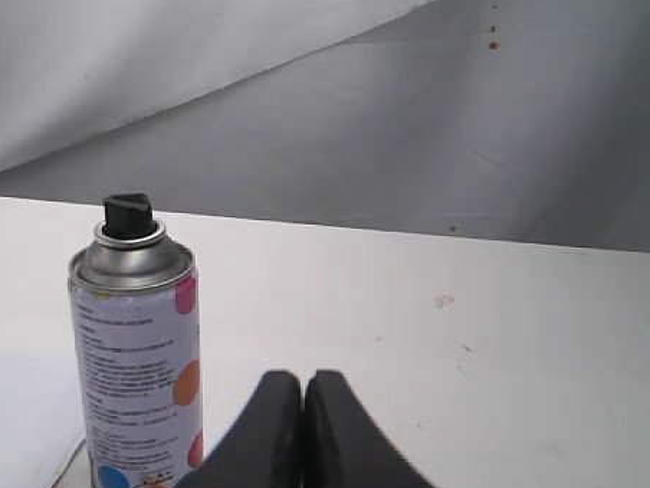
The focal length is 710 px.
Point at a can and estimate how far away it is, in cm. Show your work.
Position in the image: (135, 363)
Edges: (76, 356), (199, 351)
Size in pixels = √((199 − 76)² + (356 − 351)²) = 123 px
Actual size ≈ 5.9 cm
Depth = focal length × actual size / size in pixels = 710 × 5.9 / 123 = 34.1 cm
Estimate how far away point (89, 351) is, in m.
0.336
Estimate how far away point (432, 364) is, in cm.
49.7
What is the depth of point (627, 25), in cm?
84.5
